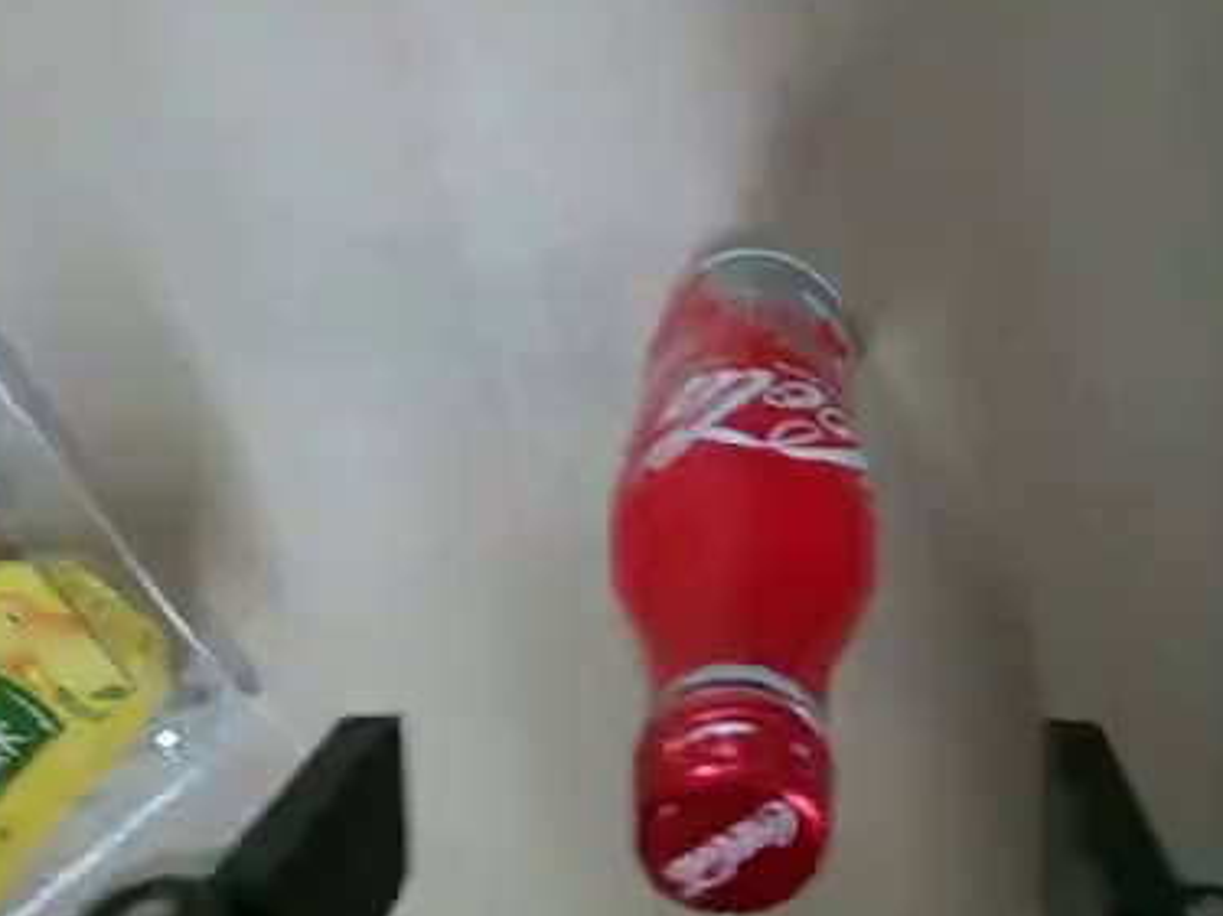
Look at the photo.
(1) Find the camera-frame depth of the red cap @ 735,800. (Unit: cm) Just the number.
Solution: 17.4
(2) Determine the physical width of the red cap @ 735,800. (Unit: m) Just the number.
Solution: 0.027
